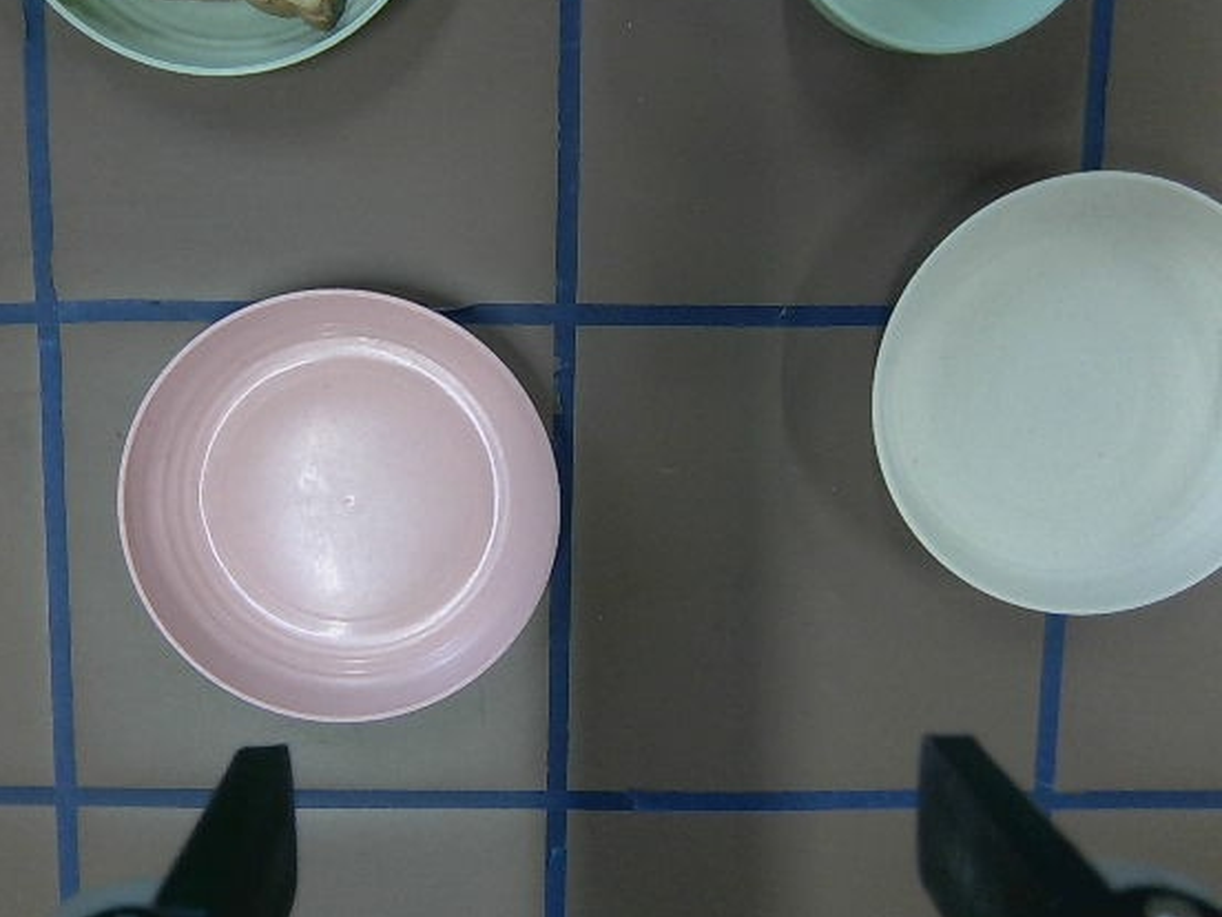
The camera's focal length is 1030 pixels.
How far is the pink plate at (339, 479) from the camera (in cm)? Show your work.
Real size: about 20.3 cm
Opposite edges: (122, 459), (551, 551)
Size in pixels = sqrt((551 - 122)^2 + (551 - 459)^2) = 439 px
Distance from the camera = focal length * real size / size in pixels = 1030 * 20.3 / 439 = 47.6 cm
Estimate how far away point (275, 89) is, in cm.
47.4
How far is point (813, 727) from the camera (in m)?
0.51
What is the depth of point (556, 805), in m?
0.51
